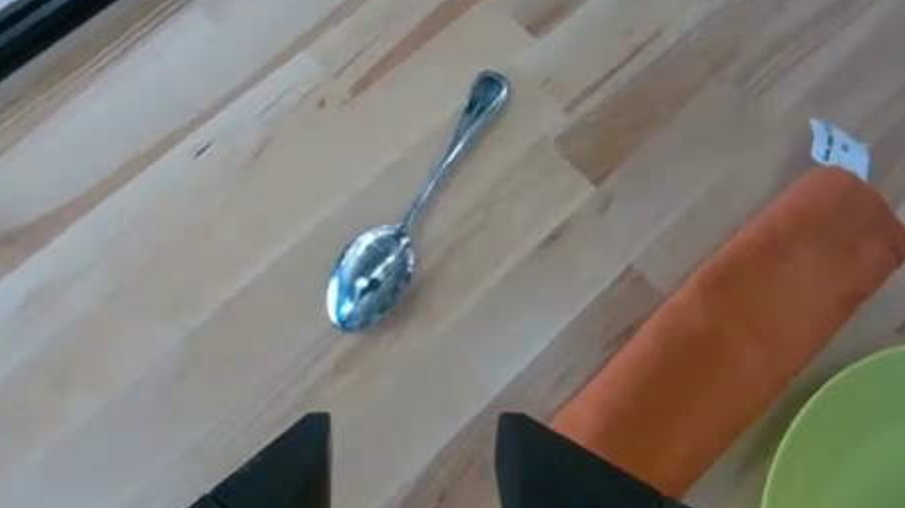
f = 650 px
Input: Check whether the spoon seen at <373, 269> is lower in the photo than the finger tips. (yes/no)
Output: No.
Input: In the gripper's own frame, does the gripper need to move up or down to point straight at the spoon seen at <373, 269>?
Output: down
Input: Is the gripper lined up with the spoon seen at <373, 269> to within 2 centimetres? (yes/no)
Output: No.
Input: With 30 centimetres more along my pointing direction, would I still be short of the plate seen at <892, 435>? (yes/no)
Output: No.
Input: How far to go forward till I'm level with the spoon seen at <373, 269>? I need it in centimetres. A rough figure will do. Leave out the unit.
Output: 24
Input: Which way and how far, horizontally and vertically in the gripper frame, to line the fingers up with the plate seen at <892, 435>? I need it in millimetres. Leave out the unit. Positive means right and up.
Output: 284, -120
